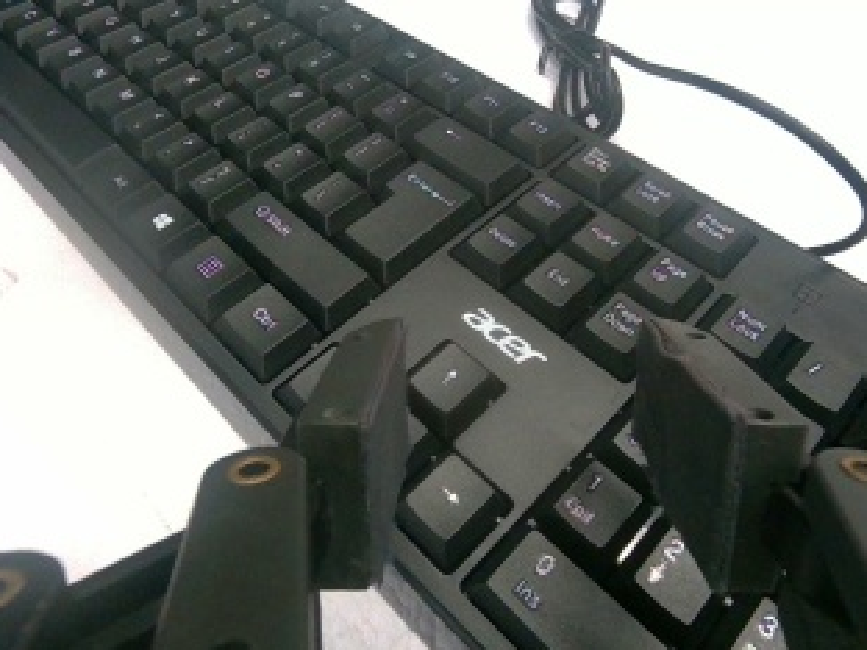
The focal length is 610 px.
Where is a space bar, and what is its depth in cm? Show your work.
Location: (62, 131)
Edge pixels: (4, 113), (40, 77)
Apparent size = sqrt((40 - 4)**2 + (113 - 77)**2) = 51 px
Real size ~ 1.7 cm
Distance from the camera = focal length * real size / apparent size = 610 * 1.7 / 51 = 20.3 cm
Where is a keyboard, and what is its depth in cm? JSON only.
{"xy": [312, 181], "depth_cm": 17.3}
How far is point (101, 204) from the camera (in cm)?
17.0
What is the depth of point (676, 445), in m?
0.084
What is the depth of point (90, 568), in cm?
12.9
